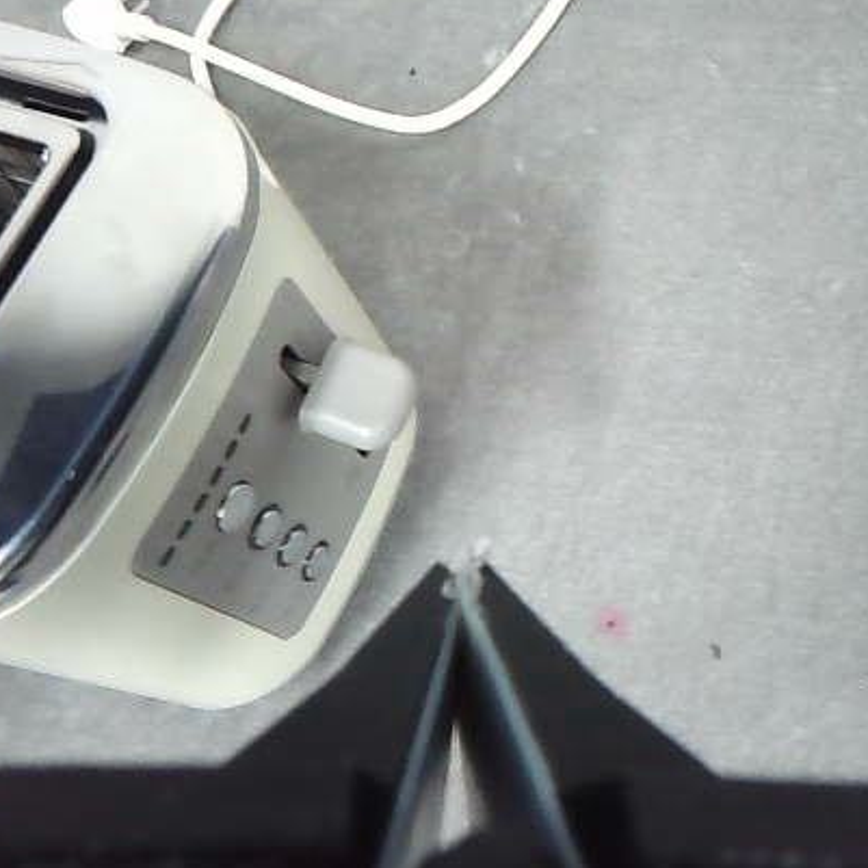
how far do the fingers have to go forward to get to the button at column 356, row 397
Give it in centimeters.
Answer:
Approx. 12.7 cm
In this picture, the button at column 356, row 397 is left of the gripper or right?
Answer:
Left
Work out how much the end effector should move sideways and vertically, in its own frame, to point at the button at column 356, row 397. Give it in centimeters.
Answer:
3.2 cm left and 2.3 cm down
